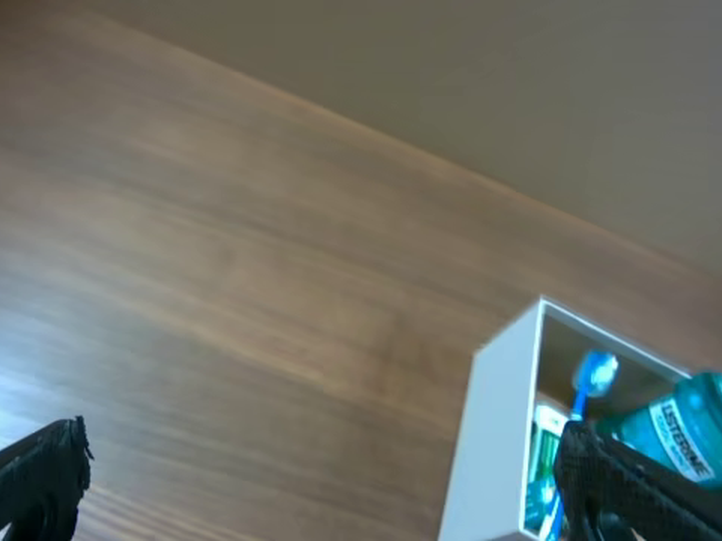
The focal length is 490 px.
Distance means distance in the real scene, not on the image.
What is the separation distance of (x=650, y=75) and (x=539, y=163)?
0.479ft

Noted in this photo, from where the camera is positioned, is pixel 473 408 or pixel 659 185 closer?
pixel 473 408

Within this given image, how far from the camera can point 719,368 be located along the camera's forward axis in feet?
1.940

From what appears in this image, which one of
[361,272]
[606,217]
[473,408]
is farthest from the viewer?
[606,217]

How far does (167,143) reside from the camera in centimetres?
49.6

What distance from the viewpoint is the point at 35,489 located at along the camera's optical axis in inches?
2.95

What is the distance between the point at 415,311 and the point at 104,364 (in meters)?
0.277

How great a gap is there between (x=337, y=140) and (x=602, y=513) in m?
0.557

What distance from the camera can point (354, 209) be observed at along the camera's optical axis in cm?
53.5

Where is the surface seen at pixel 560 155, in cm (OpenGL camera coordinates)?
(24.6, 14.3, -62.5)

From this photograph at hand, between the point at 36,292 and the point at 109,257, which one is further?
the point at 109,257

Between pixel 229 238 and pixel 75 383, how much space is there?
0.600 feet

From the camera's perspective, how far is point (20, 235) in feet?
1.236

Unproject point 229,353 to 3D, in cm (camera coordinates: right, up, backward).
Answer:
(-10.5, -6.6, -38.2)

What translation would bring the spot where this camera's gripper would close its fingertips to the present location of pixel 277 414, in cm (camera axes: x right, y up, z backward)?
(-5.6, -7.5, -27.3)

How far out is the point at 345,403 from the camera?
1.290ft

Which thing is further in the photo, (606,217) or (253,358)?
(606,217)

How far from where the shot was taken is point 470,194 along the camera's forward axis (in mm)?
626

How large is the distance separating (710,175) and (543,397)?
1.219ft

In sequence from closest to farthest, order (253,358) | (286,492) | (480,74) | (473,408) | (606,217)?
(286,492)
(253,358)
(473,408)
(480,74)
(606,217)

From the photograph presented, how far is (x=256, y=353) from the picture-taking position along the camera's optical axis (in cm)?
39.1

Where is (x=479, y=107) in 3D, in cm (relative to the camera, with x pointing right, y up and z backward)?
(13.9, 19.5, -59.4)

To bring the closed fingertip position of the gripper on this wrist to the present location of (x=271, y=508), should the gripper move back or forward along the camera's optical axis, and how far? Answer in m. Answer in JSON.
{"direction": "forward", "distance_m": 0.231}

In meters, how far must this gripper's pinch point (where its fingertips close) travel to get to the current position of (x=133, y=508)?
0.269

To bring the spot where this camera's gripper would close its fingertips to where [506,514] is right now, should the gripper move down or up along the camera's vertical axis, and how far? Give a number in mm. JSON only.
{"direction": "down", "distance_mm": 112}

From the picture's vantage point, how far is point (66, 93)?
489 millimetres

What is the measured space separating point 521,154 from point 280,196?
319 mm
